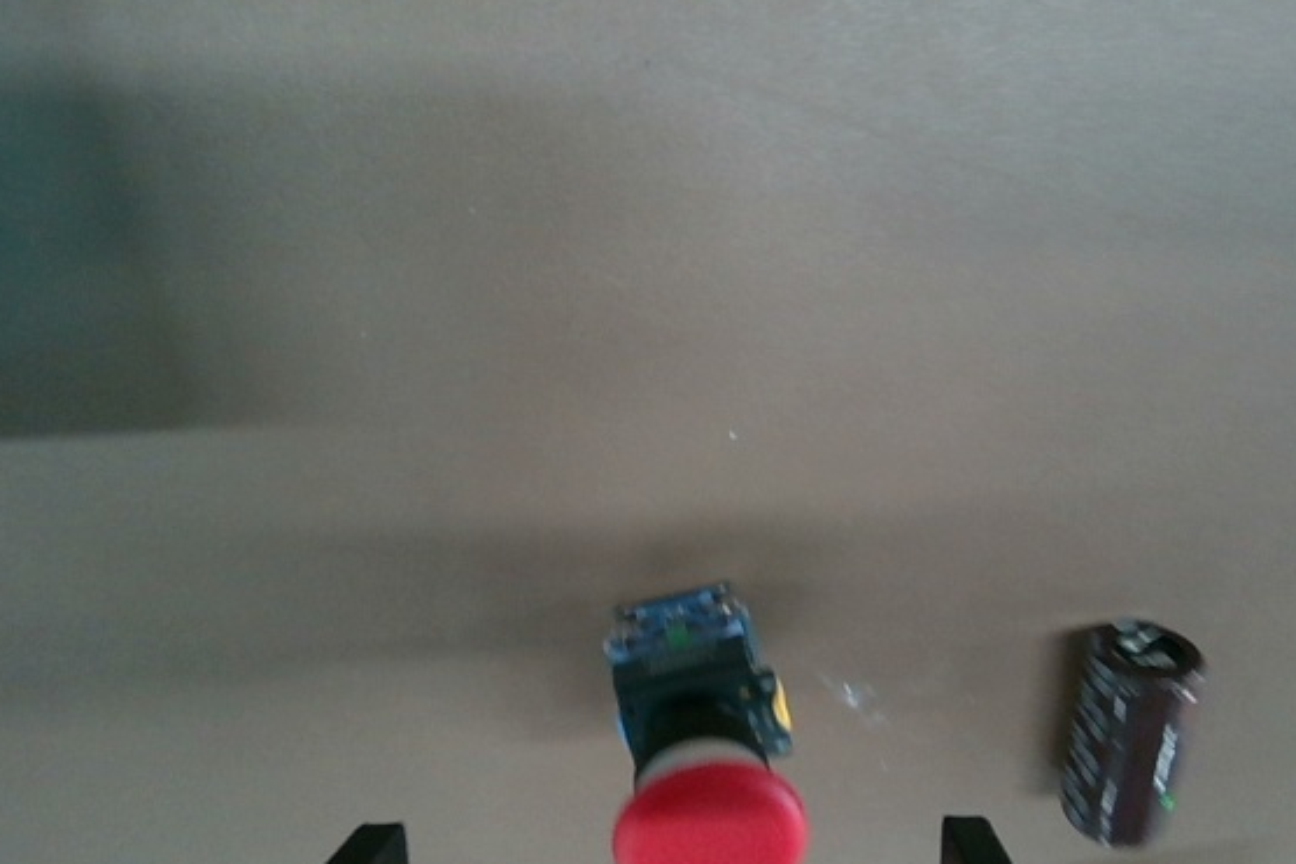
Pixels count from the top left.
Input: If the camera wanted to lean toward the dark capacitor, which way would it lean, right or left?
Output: right
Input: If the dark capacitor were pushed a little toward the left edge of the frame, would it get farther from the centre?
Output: no
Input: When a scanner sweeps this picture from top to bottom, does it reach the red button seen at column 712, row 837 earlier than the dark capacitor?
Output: no
